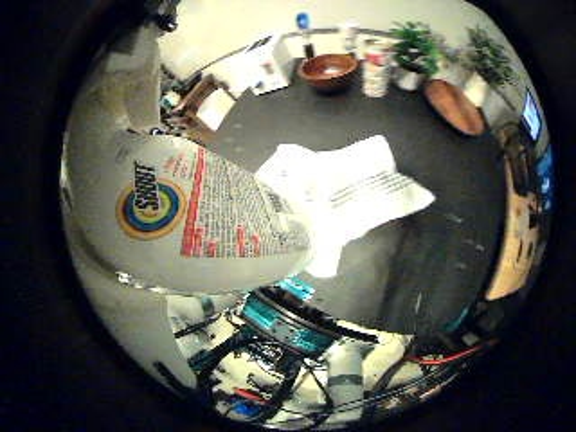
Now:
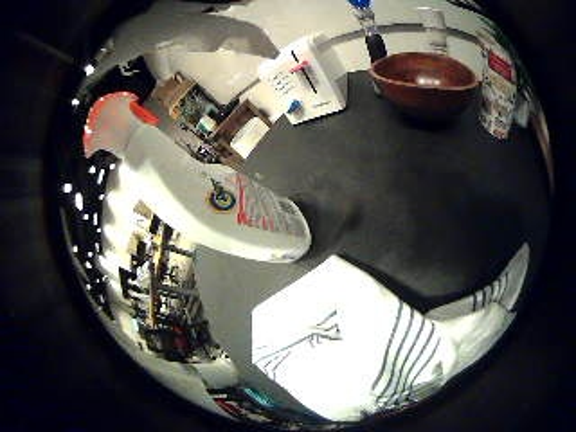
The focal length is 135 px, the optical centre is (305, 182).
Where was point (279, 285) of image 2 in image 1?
[258, 169]
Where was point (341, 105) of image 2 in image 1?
[287, 83]
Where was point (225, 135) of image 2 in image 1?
[191, 108]
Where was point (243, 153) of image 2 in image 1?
[211, 122]
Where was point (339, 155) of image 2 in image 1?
[283, 110]
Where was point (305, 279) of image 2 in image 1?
[270, 160]
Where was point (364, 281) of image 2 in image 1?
[292, 146]
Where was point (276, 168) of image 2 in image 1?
[248, 120]
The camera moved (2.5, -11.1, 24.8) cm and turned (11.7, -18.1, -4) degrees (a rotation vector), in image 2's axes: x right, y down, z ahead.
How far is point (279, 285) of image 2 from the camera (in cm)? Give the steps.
Same point in image 1: (258, 169)
Lens distortion: too large to triangulate
Depth by eye ≈ 16.8 cm
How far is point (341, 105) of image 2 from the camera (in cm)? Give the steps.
Same point in image 1: (287, 83)
Lens distortion: too large to triangulate
Depth by eye ≈ 28.5 cm
